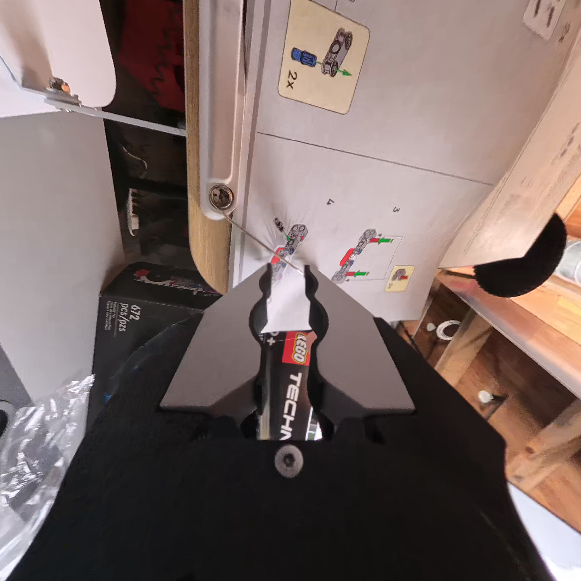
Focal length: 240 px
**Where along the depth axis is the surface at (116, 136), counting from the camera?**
124.1 centimeters

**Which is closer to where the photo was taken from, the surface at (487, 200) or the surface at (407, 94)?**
the surface at (407, 94)

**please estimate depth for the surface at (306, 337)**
28.7 centimeters

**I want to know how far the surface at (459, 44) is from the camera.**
11.9 centimeters

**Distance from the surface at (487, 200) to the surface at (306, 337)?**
21.4 centimeters

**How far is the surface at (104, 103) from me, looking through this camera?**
22.9 centimeters

